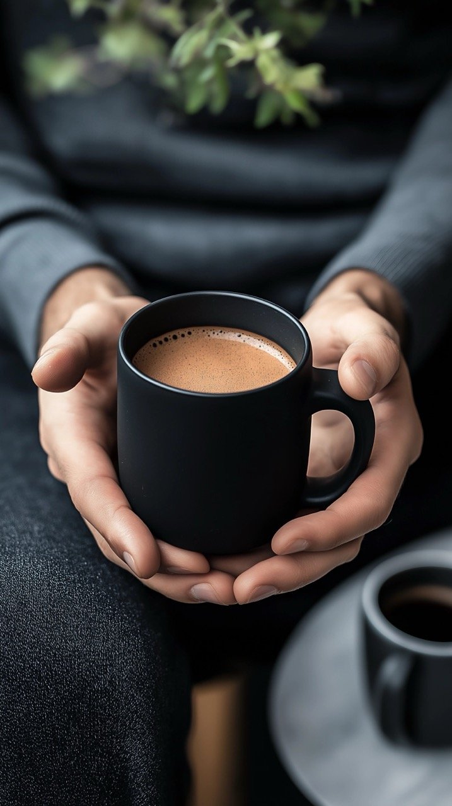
From where the picture was taken, the black ceramic mug at <227, 434> is about forty-eight centimetres away.
Looking through the camera, the mug rim at <213, 294> is about fifty-five centimetres away.
The estimated length of the mug rim at <213, 294> is eight centimetres.
The straight-line distance between the black ceramic mug at <227, 434> and the mug rim at <213, 294> is nine centimetres.
